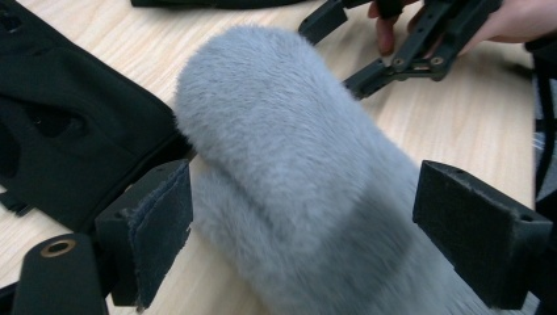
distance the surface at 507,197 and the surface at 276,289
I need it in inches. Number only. 3.6
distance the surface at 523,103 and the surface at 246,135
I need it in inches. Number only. 11.0
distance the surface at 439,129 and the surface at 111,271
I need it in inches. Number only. 9.5
